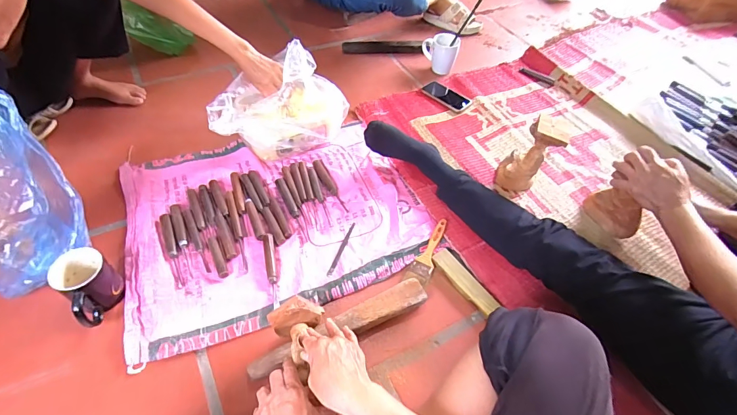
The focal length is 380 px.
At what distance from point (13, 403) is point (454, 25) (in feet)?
5.007

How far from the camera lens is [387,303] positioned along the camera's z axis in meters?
0.686

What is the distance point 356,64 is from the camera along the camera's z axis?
4.115ft

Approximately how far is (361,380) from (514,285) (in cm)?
41.5

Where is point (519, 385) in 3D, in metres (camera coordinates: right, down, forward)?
(0.180, 0.212, 0.448)

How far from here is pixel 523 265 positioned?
751 mm

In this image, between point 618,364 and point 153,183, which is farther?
point 153,183

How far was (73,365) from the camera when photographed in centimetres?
63.2

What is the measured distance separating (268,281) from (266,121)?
36.4 centimetres

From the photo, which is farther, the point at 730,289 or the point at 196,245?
the point at 196,245

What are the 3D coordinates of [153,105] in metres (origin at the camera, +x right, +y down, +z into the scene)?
(-0.617, -0.293, 1.083)

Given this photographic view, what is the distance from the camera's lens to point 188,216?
2.671 feet

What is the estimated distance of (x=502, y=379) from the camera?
466 millimetres

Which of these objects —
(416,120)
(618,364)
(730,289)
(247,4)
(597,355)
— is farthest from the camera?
(247,4)

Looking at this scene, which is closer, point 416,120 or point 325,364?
point 325,364

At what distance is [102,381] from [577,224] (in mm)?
979

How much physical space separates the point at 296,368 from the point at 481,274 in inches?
16.14

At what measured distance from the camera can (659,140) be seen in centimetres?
103.8

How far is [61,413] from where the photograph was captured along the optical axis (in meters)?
0.592

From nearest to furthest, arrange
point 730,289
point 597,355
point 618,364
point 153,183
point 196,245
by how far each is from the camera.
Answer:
point 597,355 < point 730,289 < point 618,364 < point 196,245 < point 153,183

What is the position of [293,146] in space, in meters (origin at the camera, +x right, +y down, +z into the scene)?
(-0.183, -0.149, 0.924)

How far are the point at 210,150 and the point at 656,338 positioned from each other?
0.994 meters

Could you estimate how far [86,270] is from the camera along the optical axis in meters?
0.687
